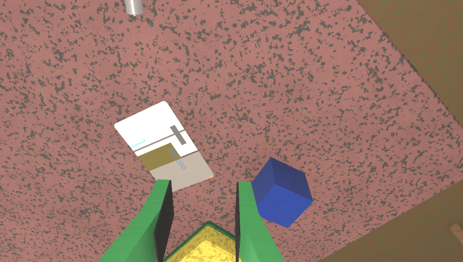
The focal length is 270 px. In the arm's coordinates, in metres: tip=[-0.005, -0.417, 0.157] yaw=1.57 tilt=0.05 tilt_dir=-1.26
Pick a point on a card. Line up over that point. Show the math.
Card: pixel (164, 146)
Going straight down, the gripper lands at: (219, 116)
Gap right in the image ≈ -0.048 m
Gap up in the image ≈ -0.033 m
Image right, in the arm's axes = (cos(yaw), sin(yaw)) = (cos(1.57), sin(1.57)) = (0.001, 1.000)
Image up, in the arm's axes = (-sin(yaw), cos(yaw)) = (-1.000, 0.001)
Move = gap right · image right + gap up · image up = -0.048 · (0.001, 1.000) + (-0.033) · (-1.000, 0.001) = (0.033, -0.048) m
New position = tip + move = (-0.005, -0.417) + (0.033, -0.048) = (0.028, -0.465) m
Length of the move = √(0.033² + (-0.048)²) = 0.058 m
Lined up already (within 0.02 m)? 0.058 ≥ 0.02, so no
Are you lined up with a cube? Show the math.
Cube: pixel (281, 192)
Going straight down, the gripper lands at: (219, 116)
Gap right in the image ≈ 0.053 m
Gap up in the image ≈ -0.047 m
Image right, in the arm's axes = (cos(yaw), sin(yaw)) = (cos(1.57), sin(1.57)) = (0.001, 1.000)
Image up, in the arm's axes = (-sin(yaw), cos(yaw)) = (-1.000, 0.001)
Move = gap right · image right + gap up · image up = 0.053 · (0.001, 1.000) + (-0.047) · (-1.000, 0.001) = (0.047, 0.053) m
New position = tip + move = (-0.005, -0.417) + (0.047, 0.053) = (0.042, -0.364) m
Length of the move = √(0.047² + 0.053²) = 0.071 m
Lined up (within 0.02 m)? 0.071 ≥ 0.02, so no
